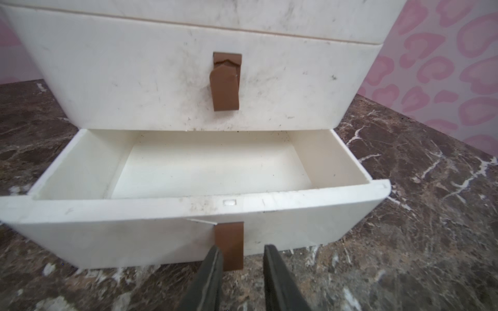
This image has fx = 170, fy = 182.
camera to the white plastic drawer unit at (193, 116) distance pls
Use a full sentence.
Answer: Judging by eye, the white plastic drawer unit at (193, 116) is 14.9 cm from the camera.
